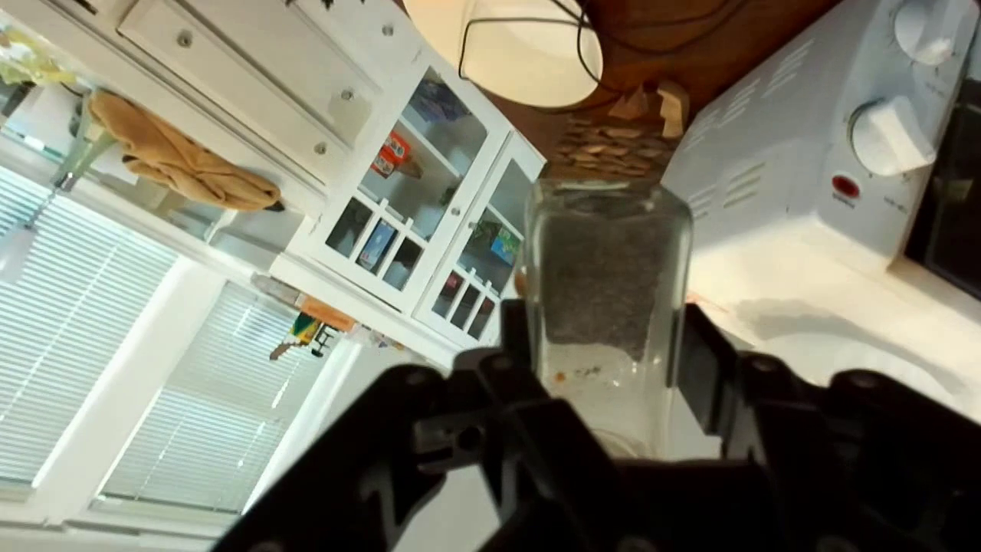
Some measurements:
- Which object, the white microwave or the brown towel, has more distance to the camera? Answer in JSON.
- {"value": "brown towel"}
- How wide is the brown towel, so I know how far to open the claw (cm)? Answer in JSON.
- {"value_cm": 14.6}
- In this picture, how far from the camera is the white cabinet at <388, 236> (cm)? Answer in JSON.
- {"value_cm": 197.4}
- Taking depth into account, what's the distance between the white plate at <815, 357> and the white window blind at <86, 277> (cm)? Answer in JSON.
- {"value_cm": 203.1}
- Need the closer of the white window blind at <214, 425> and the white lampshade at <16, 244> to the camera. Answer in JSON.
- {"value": "white lampshade"}
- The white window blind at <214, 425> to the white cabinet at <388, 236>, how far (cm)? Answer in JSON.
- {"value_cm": 102.0}
